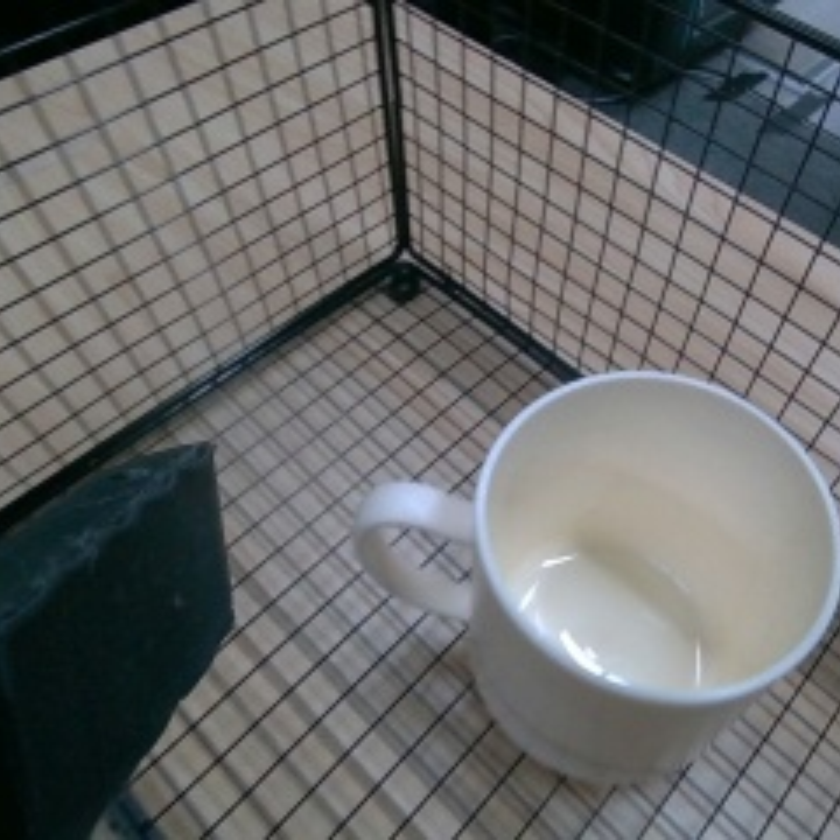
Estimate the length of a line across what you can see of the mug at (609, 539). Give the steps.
True span ≈ 8.0 cm
Edge pixels: (510, 421), (747, 702)
Span in pixels = √((747 − 510)² + (702 − 421)²) = 368 px
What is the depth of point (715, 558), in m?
0.23
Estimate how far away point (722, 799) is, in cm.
22.3
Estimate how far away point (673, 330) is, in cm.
32.6
